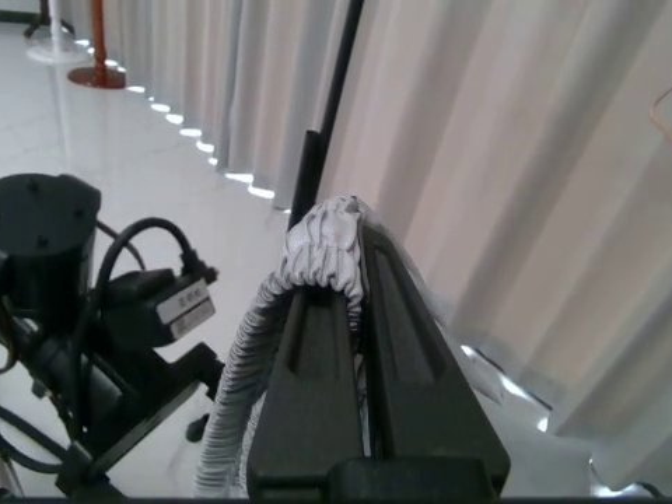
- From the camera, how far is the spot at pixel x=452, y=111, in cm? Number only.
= 141.6
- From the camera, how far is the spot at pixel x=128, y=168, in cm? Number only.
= 208.7
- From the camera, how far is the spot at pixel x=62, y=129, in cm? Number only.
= 226.5
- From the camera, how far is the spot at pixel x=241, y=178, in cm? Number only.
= 220.5
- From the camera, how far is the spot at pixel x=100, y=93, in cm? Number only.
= 269.8
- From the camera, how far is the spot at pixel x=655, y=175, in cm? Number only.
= 106.7
